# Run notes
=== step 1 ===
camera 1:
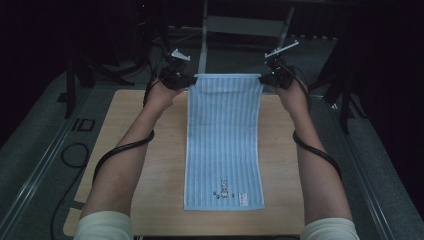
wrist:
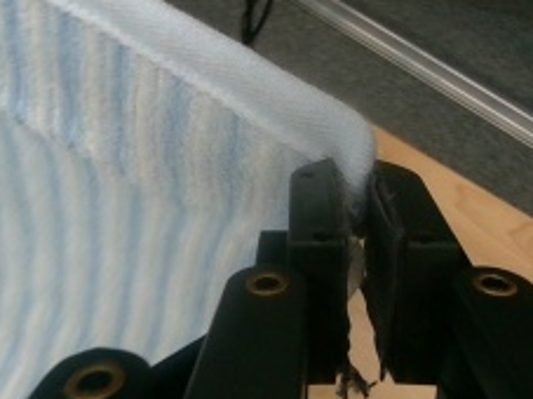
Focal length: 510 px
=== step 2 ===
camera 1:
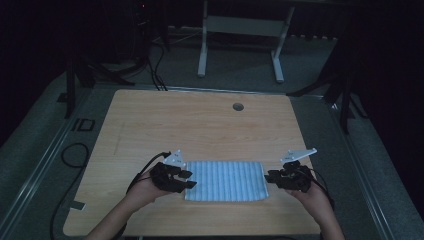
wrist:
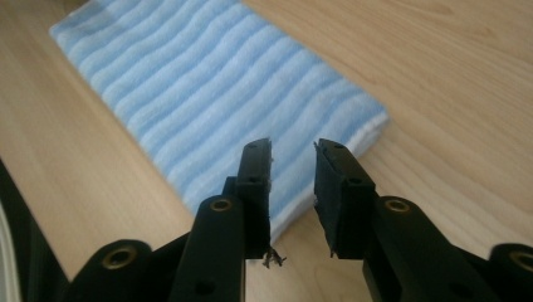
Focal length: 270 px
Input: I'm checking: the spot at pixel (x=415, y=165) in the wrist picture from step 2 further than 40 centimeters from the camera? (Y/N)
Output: N
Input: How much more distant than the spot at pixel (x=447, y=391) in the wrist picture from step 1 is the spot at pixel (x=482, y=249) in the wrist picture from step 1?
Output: about 29.7 centimeters
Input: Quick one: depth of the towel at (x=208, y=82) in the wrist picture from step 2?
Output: about 22.8 centimeters
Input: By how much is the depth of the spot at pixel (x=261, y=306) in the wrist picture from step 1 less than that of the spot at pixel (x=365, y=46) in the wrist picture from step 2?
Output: 15.5 centimeters
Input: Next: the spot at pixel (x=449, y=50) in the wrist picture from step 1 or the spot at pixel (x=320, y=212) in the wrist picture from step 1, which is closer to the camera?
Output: the spot at pixel (x=320, y=212) in the wrist picture from step 1
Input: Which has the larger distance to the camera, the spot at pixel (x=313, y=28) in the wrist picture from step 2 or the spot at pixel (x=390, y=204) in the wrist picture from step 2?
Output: the spot at pixel (x=313, y=28) in the wrist picture from step 2
